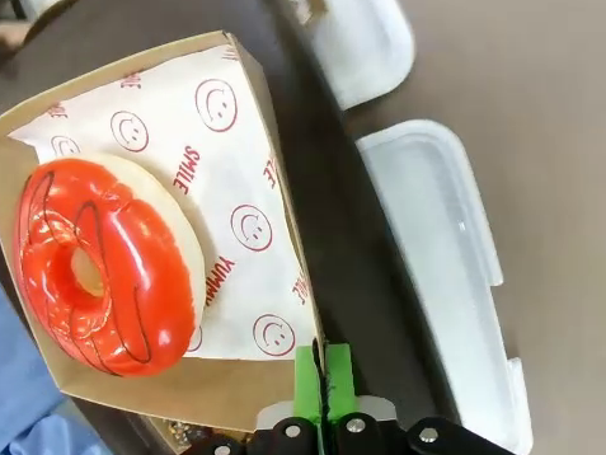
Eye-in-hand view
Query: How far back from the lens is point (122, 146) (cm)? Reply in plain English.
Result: The estimated depth of point (122, 146) from the camera is 15.7 cm.
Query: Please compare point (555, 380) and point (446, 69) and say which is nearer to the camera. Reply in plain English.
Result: Weighing point (555, 380) against point (446, 69) for camera distance, the nearer is point (446, 69).
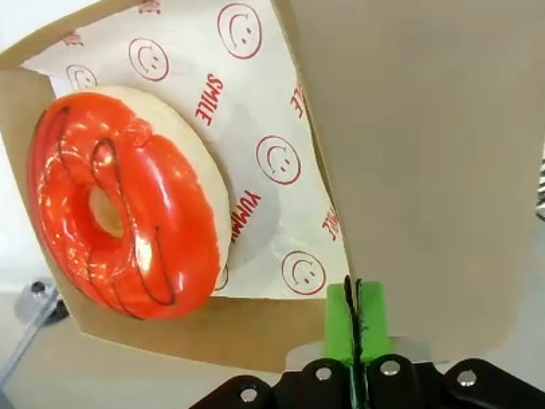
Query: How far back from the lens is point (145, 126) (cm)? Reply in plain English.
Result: The estimated depth of point (145, 126) from the camera is 14.6 cm.
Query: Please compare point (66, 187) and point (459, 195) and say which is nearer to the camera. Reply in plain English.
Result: Weighing point (66, 187) against point (459, 195) for camera distance, the nearer is point (66, 187).
